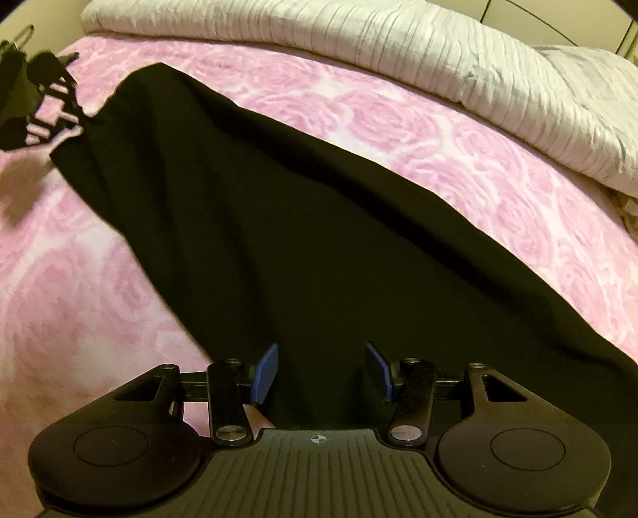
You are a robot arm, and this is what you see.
Q: Out of point [538, 152] and point [348, 446], which is closer in?
A: point [348, 446]
Q: Looking at this photo, is point [344, 95] farther from the camera than point [495, 284]? Answer yes or no.
A: yes
Q: Point [475, 286] is how far from the camera (inches)?
A: approx. 9.5 inches
Q: If I'm looking through this camera, how far away is point [513, 296] (inches)?
A: approx. 9.3 inches
Q: depth from camera for point [564, 342]
[inches]
A: approx. 8.6 inches
